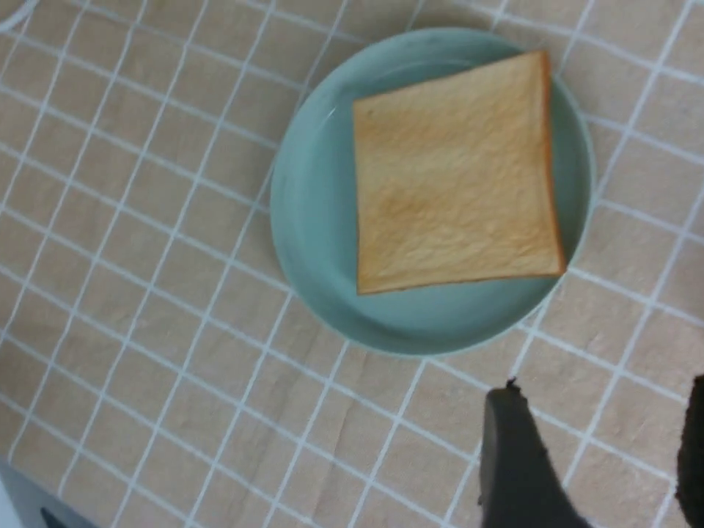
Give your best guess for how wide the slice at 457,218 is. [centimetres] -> A gripper closing on the slice at 457,218 needs an opening of about 10.6 centimetres.
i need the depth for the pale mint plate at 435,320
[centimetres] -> The pale mint plate at 435,320 appears at a camera distance of 38.8 centimetres.
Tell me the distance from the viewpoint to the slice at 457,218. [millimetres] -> The estimated depth of the slice at 457,218 from the camera is 354 millimetres.
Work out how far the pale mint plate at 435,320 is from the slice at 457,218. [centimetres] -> The 3D distance between the pale mint plate at 435,320 and the slice at 457,218 comes to 6.6 centimetres.
